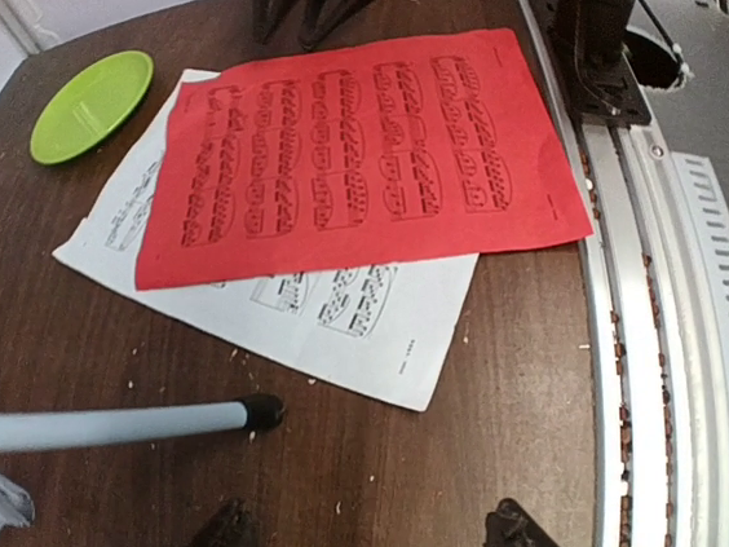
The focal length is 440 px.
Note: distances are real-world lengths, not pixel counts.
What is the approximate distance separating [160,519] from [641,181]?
0.38 m

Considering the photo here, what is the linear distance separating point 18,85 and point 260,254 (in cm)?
53.6

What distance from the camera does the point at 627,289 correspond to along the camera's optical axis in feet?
0.75

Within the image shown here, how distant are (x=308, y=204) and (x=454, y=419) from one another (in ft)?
0.53

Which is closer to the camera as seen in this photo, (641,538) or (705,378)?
(641,538)

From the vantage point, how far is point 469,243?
0.25 m

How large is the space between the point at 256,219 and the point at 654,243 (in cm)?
26.2

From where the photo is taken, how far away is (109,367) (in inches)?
9.75

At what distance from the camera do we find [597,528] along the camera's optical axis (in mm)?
177

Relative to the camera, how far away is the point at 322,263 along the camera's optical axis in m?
0.26

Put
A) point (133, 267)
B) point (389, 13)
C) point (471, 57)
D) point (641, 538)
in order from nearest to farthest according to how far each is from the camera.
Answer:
point (641, 538)
point (133, 267)
point (471, 57)
point (389, 13)

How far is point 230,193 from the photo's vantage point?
0.29 metres

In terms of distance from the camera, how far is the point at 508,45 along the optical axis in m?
0.33

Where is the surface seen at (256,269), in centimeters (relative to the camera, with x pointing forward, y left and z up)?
(26.2, 6.6, 0.3)

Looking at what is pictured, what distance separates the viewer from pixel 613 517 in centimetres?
17.7

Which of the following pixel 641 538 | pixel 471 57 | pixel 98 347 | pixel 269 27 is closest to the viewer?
pixel 641 538

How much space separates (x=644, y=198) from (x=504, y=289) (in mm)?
128

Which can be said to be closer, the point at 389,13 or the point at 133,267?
the point at 133,267

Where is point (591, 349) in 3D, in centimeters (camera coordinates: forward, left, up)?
(22.1, -12.9, -4.2)

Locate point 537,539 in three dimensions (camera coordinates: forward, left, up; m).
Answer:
(0.068, -0.033, -0.051)

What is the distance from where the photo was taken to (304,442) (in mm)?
216

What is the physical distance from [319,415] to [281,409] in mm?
21
